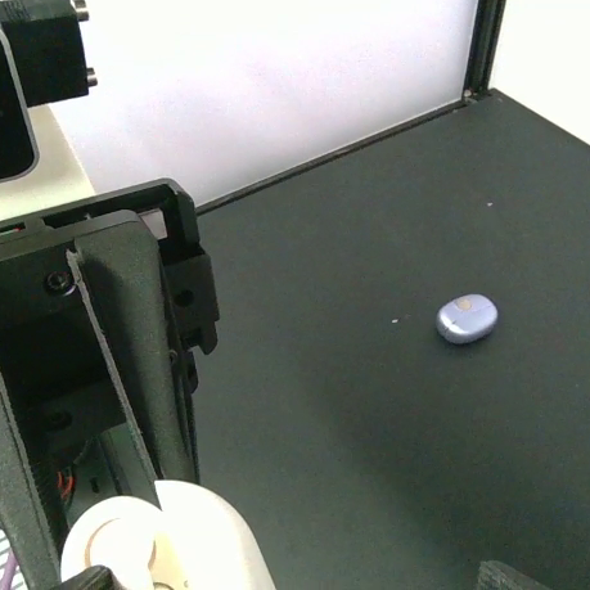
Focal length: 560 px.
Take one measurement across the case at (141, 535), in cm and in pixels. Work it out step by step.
Physical span ≈ 4.1 cm
Edges: (67, 535), (253, 535)
Apparent span = 253 - 67 = 186 px
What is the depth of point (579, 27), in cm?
71.6
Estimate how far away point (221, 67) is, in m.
0.69
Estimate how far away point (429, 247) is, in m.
0.66
